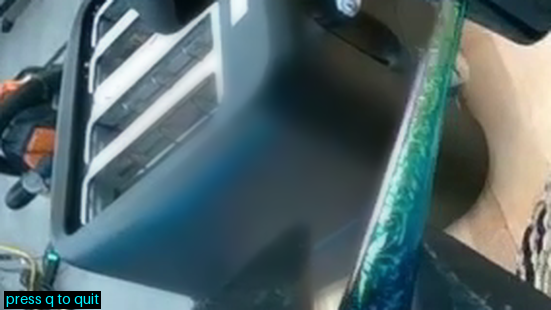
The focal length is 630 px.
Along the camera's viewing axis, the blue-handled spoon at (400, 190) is 96 mm out.
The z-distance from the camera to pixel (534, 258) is 323 mm.
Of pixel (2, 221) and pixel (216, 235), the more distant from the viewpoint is pixel (2, 221).
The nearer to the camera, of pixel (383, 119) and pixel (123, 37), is pixel (383, 119).
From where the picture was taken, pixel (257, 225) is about 341 mm away.
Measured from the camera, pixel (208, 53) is 335 mm away.
